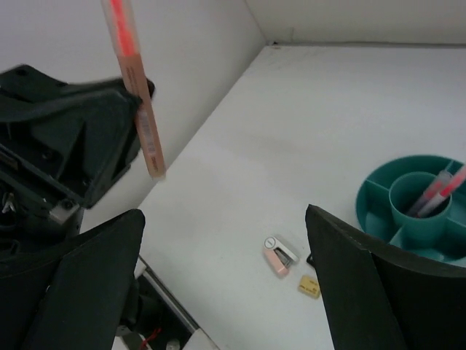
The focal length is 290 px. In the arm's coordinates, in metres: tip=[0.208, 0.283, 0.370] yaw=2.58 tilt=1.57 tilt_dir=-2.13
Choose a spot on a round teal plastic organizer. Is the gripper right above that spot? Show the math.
Round teal plastic organizer: pixel (435, 237)
Spot straight below the gripper: (360, 335)
Offset right in the picture ≈ 0.123 m
Offset up in the picture ≈ 0.080 m
Picture right, in the arm's axes = (cos(yaw), sin(yaw)) = (cos(2.58), sin(2.58)) = (-0.846, 0.533)
Picture up, in the arm's axes = (-sin(yaw), cos(yaw)) = (-0.533, -0.846)
Move = offset right × picture right + offset up × picture up = 0.123 × (-0.846, 0.533) + 0.080 × (-0.533, -0.846) = (-0.147, -0.002) m
Target = tip + move = (0.208, 0.283) + (-0.147, -0.002) = (0.061, 0.281) m
Distance to move = √((-0.147)² + (-0.002)²) = 0.147 m
Lined up (within 0.02 m)? 0.147 ≥ 0.02, so no
